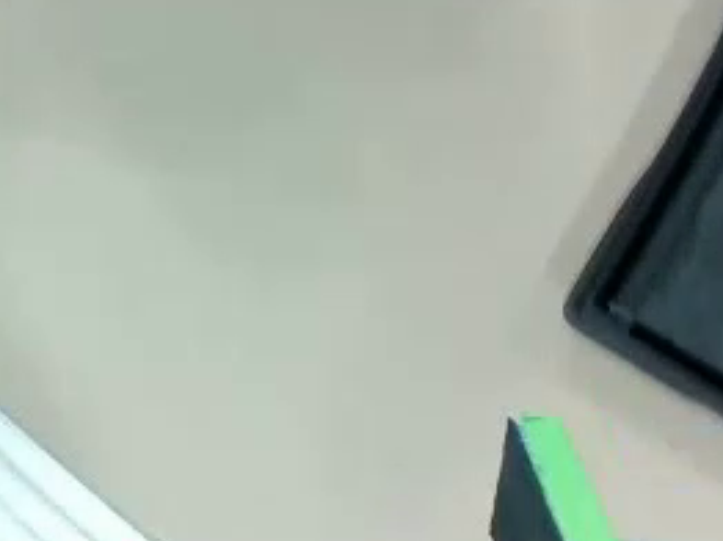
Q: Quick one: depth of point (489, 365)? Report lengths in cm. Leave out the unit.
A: 43.4
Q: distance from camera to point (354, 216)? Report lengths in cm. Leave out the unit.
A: 45.9
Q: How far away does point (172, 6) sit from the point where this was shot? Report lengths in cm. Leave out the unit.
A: 49.9
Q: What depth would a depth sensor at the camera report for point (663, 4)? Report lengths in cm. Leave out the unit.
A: 41.9
